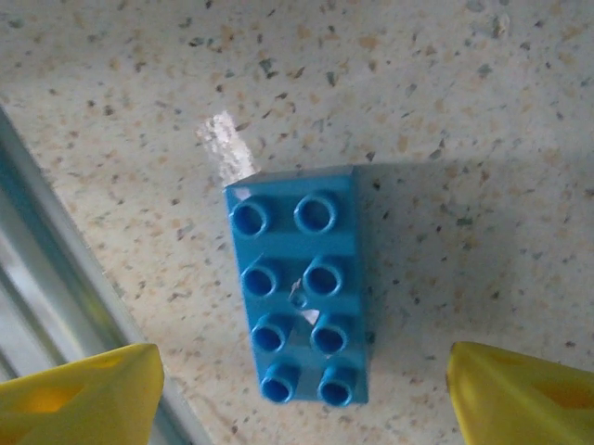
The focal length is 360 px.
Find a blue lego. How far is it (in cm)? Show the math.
Position in the image: (293, 220)
Opposite edges: (243, 294), (362, 284)
Size in pixels = sqrt((362 - 243)^2 + (294 - 284)^2) = 119 px
Actual size: about 3.0 cm
Depth = focal length * actual size / size in pixels = 360 * 3.0 / 119 = 9.1 cm
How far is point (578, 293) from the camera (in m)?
0.097
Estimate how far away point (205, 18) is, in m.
0.099
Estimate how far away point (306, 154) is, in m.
0.103
